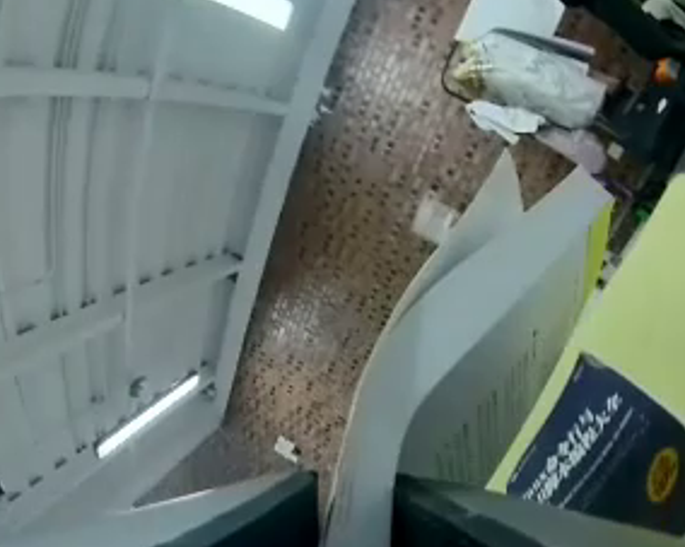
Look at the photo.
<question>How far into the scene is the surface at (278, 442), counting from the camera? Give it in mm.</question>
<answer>4161 mm</answer>
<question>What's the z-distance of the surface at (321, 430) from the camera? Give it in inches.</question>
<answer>148.2 in</answer>
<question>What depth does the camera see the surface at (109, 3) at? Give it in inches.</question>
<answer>57.4 in</answer>
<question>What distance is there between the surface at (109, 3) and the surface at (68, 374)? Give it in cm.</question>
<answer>244.9 cm</answer>
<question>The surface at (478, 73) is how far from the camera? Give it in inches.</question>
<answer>74.0 in</answer>
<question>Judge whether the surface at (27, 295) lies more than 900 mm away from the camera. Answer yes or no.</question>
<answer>Yes</answer>
